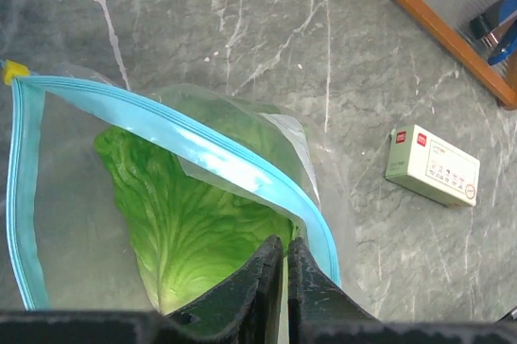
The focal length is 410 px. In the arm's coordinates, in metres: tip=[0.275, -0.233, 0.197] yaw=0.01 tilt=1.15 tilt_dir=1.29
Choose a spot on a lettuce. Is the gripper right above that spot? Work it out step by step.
Lettuce: at (198, 228)
Where the gripper would land: (202, 249)
Gap right in the picture ~ -0.003 m
Gap up in the picture ~ 0.012 m
Picture right, in the arm's axes = (cos(yaw), sin(yaw)) = (cos(0.01), sin(0.01)) = (1.000, 0.010)
Picture up, in the arm's axes = (-sin(yaw), cos(yaw)) = (-0.010, 1.000)
Move = gap right * picture right + gap up * picture up = -0.003 * (1.000, 0.010) + 0.012 * (-0.010, 1.000) = (-0.003, 0.012) m
New position = tip + move = (0.275, -0.233) + (-0.003, 0.012) = (0.272, -0.221) m
Distance to move = sqrt((-0.003)**2 + 0.012**2) = 0.012 m
Lined up (within 0.02 m)? 0.012 < 0.02, so yes
